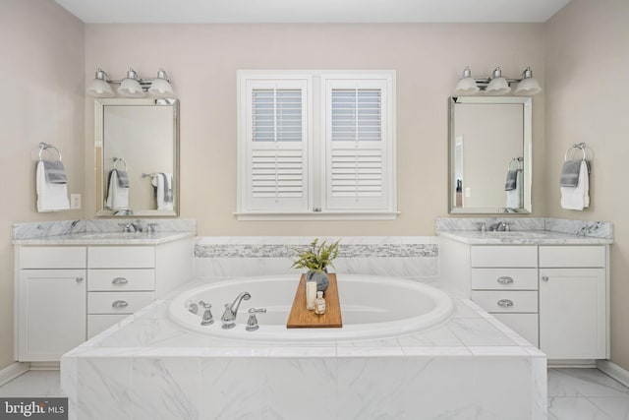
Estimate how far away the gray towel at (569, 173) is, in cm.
234.0
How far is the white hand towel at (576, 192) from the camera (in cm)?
228.3
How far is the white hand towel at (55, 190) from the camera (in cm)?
228.7
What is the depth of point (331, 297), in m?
1.58
